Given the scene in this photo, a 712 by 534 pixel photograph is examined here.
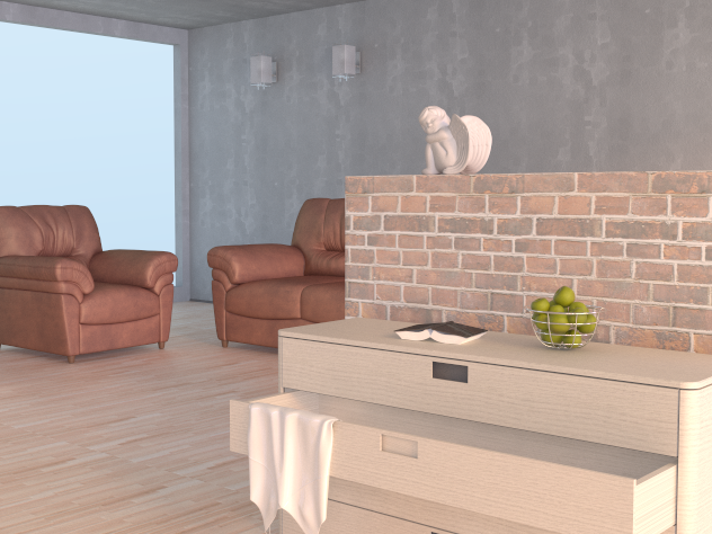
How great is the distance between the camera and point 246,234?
864 cm

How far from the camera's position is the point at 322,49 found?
7987 mm

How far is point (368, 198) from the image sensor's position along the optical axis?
3.18 m

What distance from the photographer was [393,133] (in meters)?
7.60

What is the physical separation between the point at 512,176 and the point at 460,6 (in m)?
4.61

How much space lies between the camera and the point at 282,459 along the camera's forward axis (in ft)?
8.32

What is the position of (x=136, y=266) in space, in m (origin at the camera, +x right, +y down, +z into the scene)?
(-1.39, 0.00, 6.24)

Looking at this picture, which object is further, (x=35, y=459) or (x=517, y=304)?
(x=35, y=459)

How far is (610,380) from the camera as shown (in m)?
2.24

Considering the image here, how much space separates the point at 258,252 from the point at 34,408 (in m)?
2.26

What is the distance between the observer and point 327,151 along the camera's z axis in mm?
8013

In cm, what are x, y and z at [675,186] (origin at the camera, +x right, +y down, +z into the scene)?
(80, -20, 258)

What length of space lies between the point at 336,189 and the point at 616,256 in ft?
17.7

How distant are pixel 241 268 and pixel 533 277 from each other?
367 centimetres

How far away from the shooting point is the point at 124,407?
4618 mm

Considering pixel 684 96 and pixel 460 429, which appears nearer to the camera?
pixel 460 429

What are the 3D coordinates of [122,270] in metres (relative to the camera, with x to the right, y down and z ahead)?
(-1.50, 0.03, 6.31)

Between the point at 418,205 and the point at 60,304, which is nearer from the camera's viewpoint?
the point at 418,205

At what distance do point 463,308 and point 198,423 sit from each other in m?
1.76

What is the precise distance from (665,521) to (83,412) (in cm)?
302

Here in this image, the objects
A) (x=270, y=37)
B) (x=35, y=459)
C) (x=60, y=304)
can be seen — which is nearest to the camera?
(x=35, y=459)

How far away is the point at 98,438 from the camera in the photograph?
13.2ft

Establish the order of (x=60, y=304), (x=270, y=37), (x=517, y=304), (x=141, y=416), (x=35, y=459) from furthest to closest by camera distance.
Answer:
(x=270, y=37) > (x=60, y=304) > (x=141, y=416) > (x=35, y=459) > (x=517, y=304)
